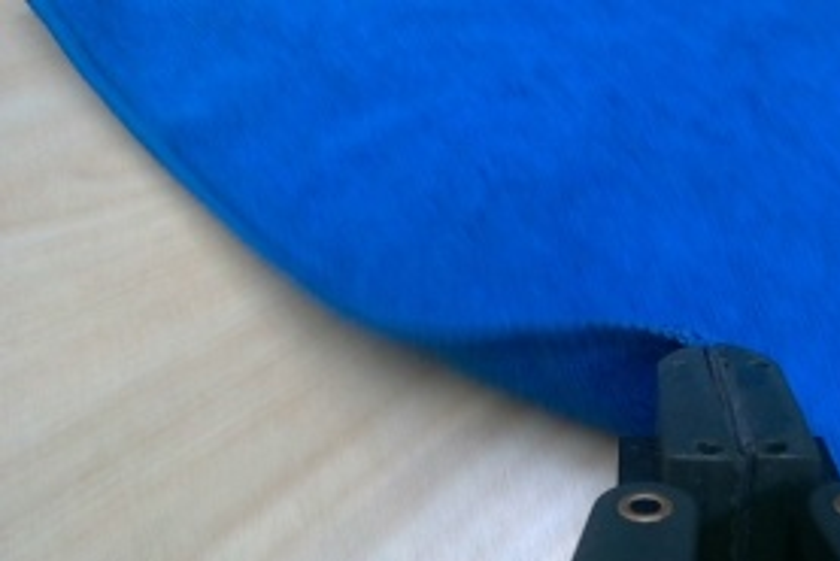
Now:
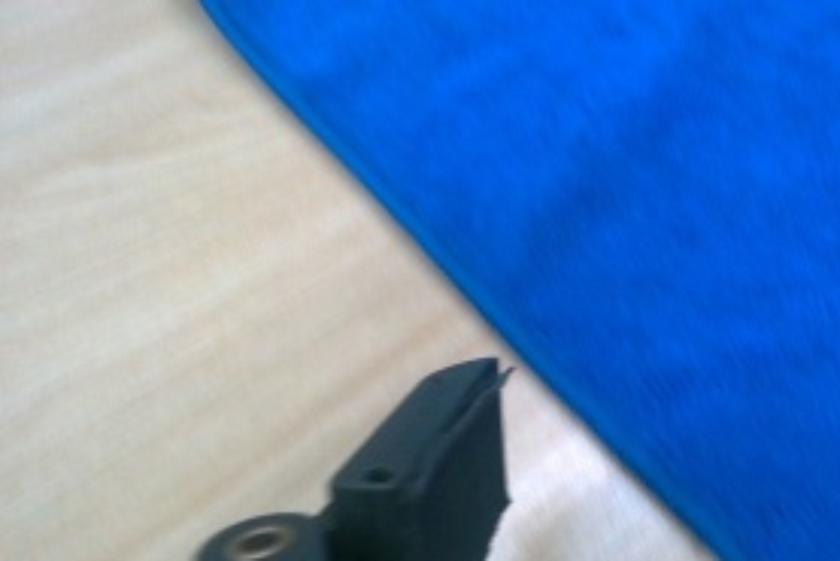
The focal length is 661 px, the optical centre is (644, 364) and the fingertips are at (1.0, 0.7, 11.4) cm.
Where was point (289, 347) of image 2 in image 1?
[184, 460]
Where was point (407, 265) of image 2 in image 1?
[322, 361]
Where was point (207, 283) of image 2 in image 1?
[83, 385]
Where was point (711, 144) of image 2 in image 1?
[616, 216]
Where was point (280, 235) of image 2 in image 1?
[173, 327]
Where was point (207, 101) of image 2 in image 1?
[85, 171]
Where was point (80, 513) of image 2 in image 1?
out of view
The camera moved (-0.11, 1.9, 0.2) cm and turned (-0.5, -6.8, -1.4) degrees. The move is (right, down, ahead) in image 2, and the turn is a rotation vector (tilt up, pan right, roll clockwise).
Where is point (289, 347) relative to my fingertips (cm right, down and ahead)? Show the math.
In image 1: (184, 460)
Lens distortion: small
Corrected for the turn = (184, 460) rotated by (0.5, 6.8, 1.4) degrees = (291, 438)
Shift in y = 438 - 347 = 91 px
Pixels from centre = 438 - 364 = 74 px
Depth = (focal length * move down - pixels from centre * move ahead) / shift = (661 * 1.9 - 74 * 0.2) / 91 = (1255.9 - 14.8) / 91 = 1241.1 / 91 = 13.6 cm
Right of the camera = (x - centre x) * depth / focal length = (289 - 644) * 13.6 / 661 = -7.3 cm
Down from the camera = (y - centre y) * depth / focal length = (347 - 364) * 13.6 / 661 = -0.3 cm
Offset = (right, down, depth) - fingertips = (-7.3, -0.3, 13.6) - (1.0, 0.7, 11.4) = (-8.3, -1.0, 2.2) cm
Would closing now pinch that exact spot? no
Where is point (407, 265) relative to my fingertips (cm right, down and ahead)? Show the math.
In image 1: (322, 361)
Lens distortion: small
Corrected for the turn = (322, 361) rotated by (0.5, 6.8, 1.4) degrees = (414, 349)
Shift in y = 349 - 265 = 84 px
Pixels from centre = 349 - 364 = -15 px
Depth = (focal length * move down - pixels from centre * move ahead) / shift = (661 * 1.9 - (-15) * 0.2) / 84 = (1255.9 - (-3)) / 84 = 1258.9 / 84 = 15.0 cm
Right of the camera = (x - centre x) * depth / focal length = (407 - 644) * 15.0 / 661 = -5.4 cm
Down from the camera = (y - centre y) * depth / focal length = (265 - 364) * 15.0 / 661 = -2.2 cm
Offset = (right, down, depth) - fingertips = (-5.4, -2.2, 15.0) - (1.0, 0.7, 11.4) = (-6.4, -2.9, 3.6) cm
Would closing now pinch that exact spot? no
